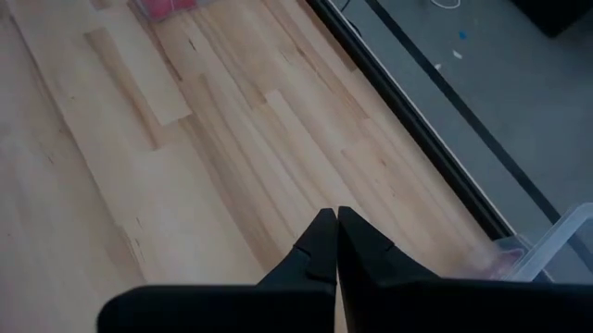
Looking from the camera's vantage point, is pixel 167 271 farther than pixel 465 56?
No

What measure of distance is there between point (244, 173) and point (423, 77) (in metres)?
1.50

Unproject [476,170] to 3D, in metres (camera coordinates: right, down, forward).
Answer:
(0.858, 0.011, 1.445)

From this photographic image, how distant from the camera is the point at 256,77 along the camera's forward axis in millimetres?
425

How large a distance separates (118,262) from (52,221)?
8.4 cm

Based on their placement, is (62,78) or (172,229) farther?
(62,78)

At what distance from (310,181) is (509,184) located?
1465 millimetres

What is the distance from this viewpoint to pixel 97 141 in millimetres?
357

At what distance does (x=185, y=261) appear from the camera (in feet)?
1.08

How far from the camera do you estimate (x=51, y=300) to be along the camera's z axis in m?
0.30

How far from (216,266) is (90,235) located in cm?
13.9

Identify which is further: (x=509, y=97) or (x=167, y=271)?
(x=509, y=97)

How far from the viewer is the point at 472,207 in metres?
0.41

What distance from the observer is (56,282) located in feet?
0.99

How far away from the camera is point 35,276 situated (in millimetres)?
301

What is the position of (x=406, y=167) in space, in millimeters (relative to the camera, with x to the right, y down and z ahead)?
(149, -1, 418)

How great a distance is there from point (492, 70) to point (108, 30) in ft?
6.24

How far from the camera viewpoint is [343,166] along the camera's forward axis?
0.40m

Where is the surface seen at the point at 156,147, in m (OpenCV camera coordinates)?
(-0.175, -0.025, 0.366)

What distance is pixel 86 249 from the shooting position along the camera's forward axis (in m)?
0.32

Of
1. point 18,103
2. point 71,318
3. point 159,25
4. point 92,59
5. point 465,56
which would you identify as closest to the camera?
point 71,318

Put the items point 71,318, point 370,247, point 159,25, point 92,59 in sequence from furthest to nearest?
point 159,25
point 92,59
point 71,318
point 370,247

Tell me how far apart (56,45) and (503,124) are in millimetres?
1829
